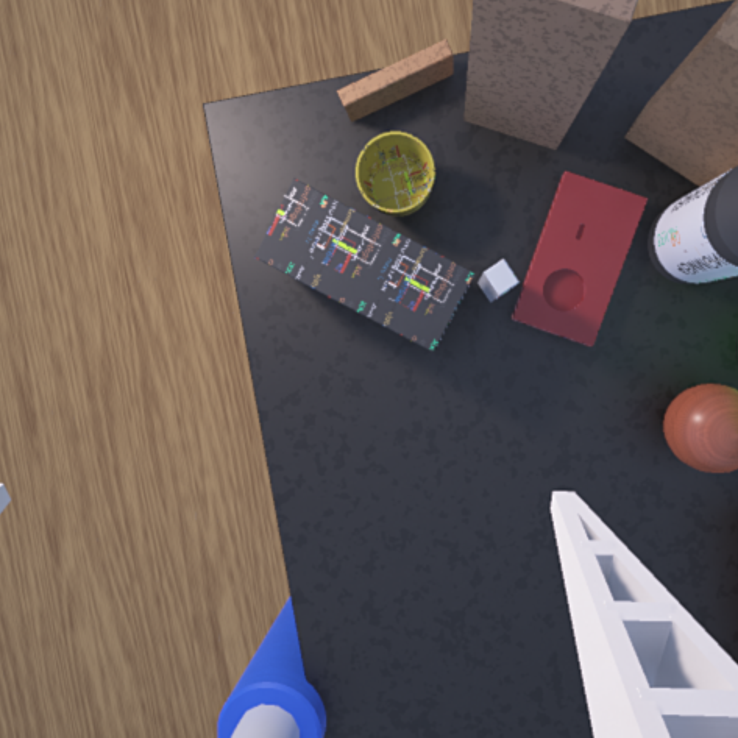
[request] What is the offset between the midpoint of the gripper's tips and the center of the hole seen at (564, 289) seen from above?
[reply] 14 cm
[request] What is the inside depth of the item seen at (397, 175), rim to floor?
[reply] 4 cm
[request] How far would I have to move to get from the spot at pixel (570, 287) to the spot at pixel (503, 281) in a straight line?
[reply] 9 cm
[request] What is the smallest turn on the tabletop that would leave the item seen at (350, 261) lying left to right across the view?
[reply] 28 degrees
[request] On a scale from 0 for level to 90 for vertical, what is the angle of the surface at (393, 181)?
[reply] 0 degrees
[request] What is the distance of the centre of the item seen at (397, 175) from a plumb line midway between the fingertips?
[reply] 15 cm
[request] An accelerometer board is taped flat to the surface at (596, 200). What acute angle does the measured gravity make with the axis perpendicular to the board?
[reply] 0 degrees
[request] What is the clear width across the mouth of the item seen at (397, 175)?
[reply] 6 cm
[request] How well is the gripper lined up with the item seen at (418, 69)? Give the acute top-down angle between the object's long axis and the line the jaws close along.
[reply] 24 degrees
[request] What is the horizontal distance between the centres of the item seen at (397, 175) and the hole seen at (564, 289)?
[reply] 16 cm
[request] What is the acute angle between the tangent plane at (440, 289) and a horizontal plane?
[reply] 0 degrees
